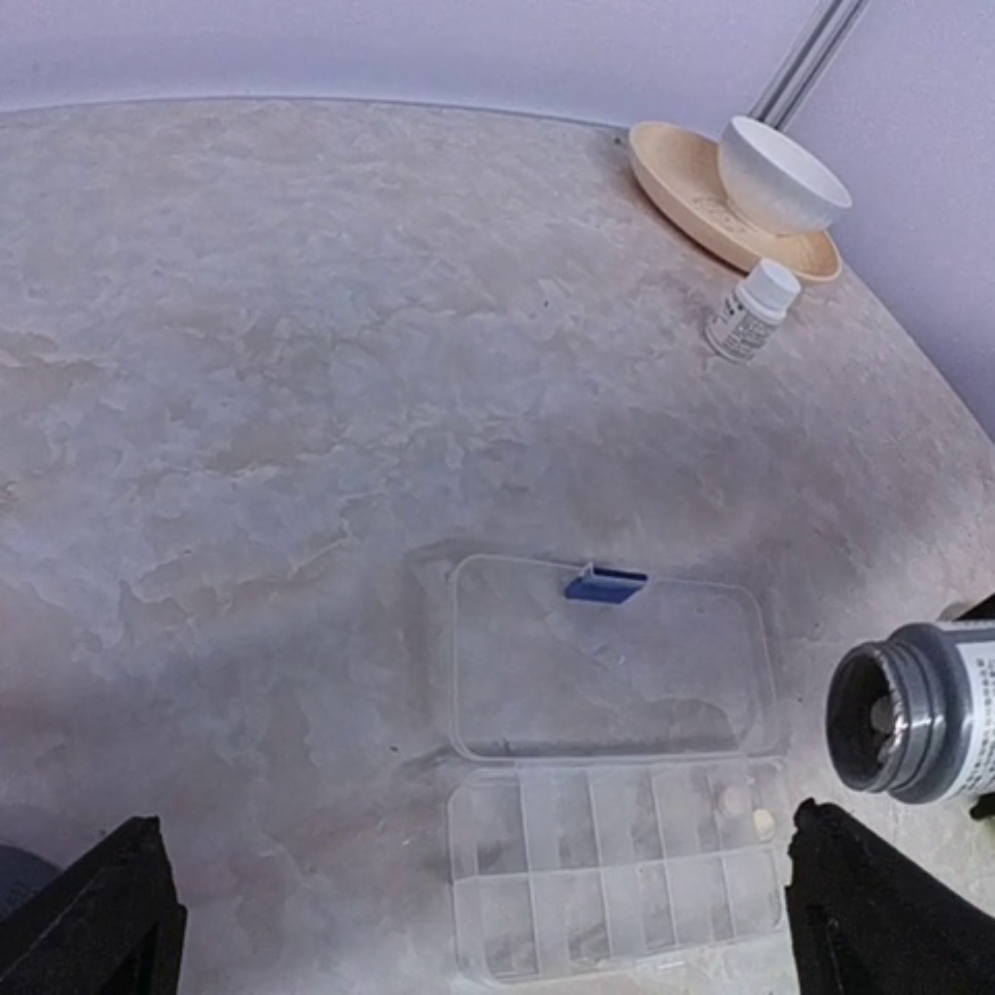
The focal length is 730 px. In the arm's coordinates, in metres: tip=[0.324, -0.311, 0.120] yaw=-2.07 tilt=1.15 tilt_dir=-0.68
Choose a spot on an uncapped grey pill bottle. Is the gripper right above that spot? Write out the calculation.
Uncapped grey pill bottle: at (969, 712)
Going straight down, the gripper lands at: (335, 919)
Offset right in the picture ≈ 0.131 m
Offset up in the picture ≈ 0.029 m
Picture right, in the arm's axes = (cos(yaw), sin(yaw)) = (cos(-2.07), sin(-2.07)) = (-0.479, -0.878)
Picture up, in the arm's axes = (-sin(yaw), cos(yaw)) = (0.878, -0.479)
Move = offset right × picture right + offset up × picture up = 0.131 × (-0.479, -0.878) + 0.029 × (0.878, -0.479) = (-0.037, -0.129) m
Goal = tip + move = (0.324, -0.311) + (-0.037, -0.129) = (0.287, -0.440) m
Distance to move = √((-0.037)² + (-0.129)²) = 0.134 m
Lined up (within 0.02 m)? 0.134 ≥ 0.02, so no
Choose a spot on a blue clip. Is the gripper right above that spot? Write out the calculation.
Blue clip: at (606, 587)
Going straight down, the gripper lands at: (335, 919)
Offset right in the picture ≈ 0.088 m
Offset up in the picture ≈ 0.116 m
Picture right, in the arm's axes = (cos(yaw), sin(yaw)) = (cos(-2.07), sin(-2.07)) = (-0.479, -0.878)
Picture up, in the arm's axes = (-sin(yaw), cos(yaw)) = (0.878, -0.479)
Move = offset right × picture right + offset up × picture up = 0.088 × (-0.479, -0.878) + 0.116 × (0.878, -0.479) = (0.060, -0.133) m
Goal = tip + move = (0.324, -0.311) + (0.060, -0.133) = (0.384, -0.444) m
Distance to move = √(0.060² + (-0.133)²) = 0.146 m
Lined up (within 0.02 m)? 0.146 ≥ 0.02, so no
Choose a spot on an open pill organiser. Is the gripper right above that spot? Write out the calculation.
Open pill organiser: at (616, 873)
Going straight down, the gripper lands at: (335, 919)
Offset right in the picture ≈ 0.090 m
Offset up in the picture ≈ 0.016 m
Picture right, in the arm's axes = (cos(yaw), sin(yaw)) = (cos(-2.07), sin(-2.07)) = (-0.479, -0.878)
Picture up, in the arm's axes = (-sin(yaw), cos(yaw)) = (0.878, -0.479)
Move = offset right × picture right + offset up × picture up = 0.090 × (-0.479, -0.878) + 0.016 × (0.878, -0.479) = (-0.029, -0.087) m
Goal = tip + move = (0.324, -0.311) + (-0.029, -0.087) = (0.295, -0.398) m
Distance to move = √((-0.029)² + (-0.087)²) = 0.092 m
Lined up (within 0.02 m)? 0.092 ≥ 0.02, so no
